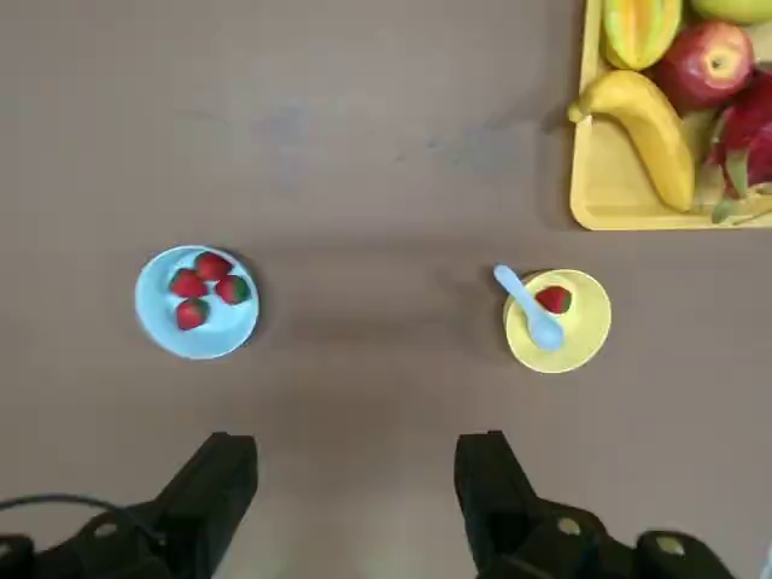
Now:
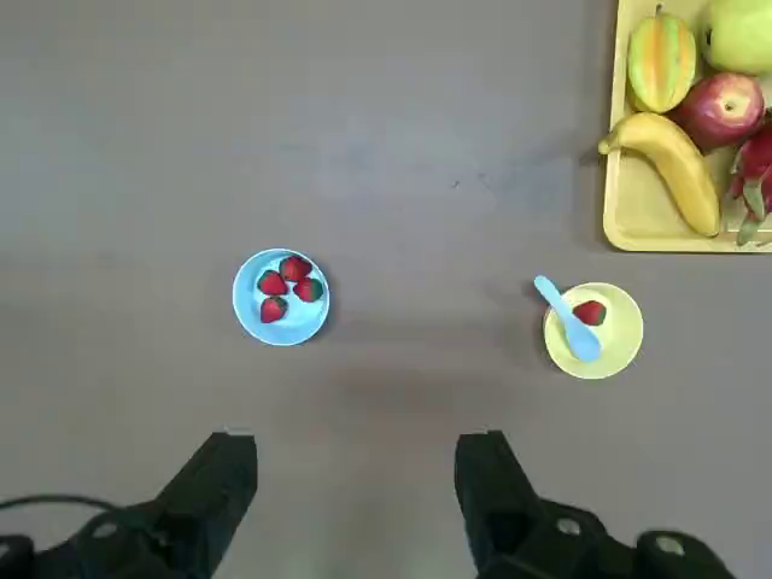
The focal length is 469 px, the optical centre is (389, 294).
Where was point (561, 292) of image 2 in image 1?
[523, 282]
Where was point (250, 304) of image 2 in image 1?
[161, 309]
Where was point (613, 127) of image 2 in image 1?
[584, 88]
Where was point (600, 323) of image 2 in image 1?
[564, 311]
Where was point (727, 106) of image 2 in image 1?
[714, 63]
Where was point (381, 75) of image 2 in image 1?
[303, 19]
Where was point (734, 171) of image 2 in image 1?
[715, 140]
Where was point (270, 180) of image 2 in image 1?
[171, 157]
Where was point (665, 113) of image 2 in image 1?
[643, 71]
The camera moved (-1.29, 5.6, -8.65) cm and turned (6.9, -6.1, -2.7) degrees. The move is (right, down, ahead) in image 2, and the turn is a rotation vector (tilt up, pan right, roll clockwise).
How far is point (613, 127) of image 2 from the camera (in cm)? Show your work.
Same point in image 1: (584, 88)
Lens distortion: small
Corrected for the turn = (584, 88) rotated by (-6.9, 6.1, 2.7) degrees = (644, 154)
Shift in x = 644 - 613 = 31 px
Pixels from centre = 644 - 389 = 255 px
Depth = (focal length × move right - pixels from centre × move ahead) / shift = (469 × (-1.29) - 255 × (-8.65)) / 31 = (-605.01 - (-2205.75)) / 31 = 1600.74 / 31 = 51.6 cm
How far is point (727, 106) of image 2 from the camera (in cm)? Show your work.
Same point in image 1: (714, 63)
Lens distortion: small
Corrected for the turn = (714, 63) rotated by (-6.9, 6.1, 2.7) degrees = (785, 130)
Shift in x = 785 - 727 = 58 px
Pixels from centre = 785 - 389 = 396 px
Depth = (focal length × move right - pixels from centre × move ahead) / shift = (469 × (-1.29) - 396 × (-8.65)) / 58 = (-605.01 - (-3425.4)) / 58 = 2820.39 / 58 = 48.6 cm
